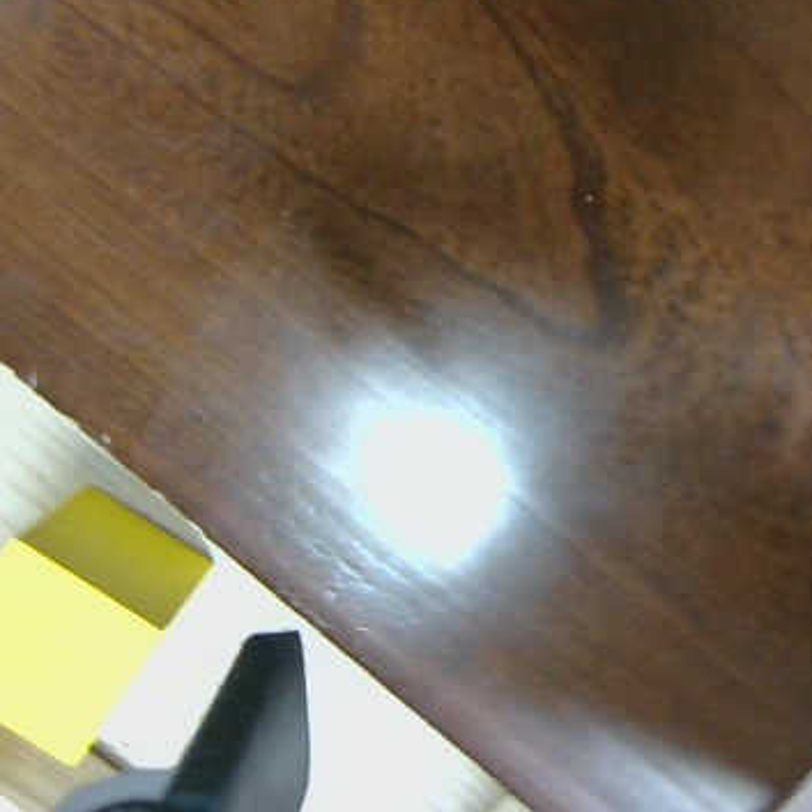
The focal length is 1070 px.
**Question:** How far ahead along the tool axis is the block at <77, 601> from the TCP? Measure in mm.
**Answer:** I'd say 129 millimeters.

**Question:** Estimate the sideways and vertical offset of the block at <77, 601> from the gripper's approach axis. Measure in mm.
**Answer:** Move the gripper 141 millimeters left and 50 millimeters down.

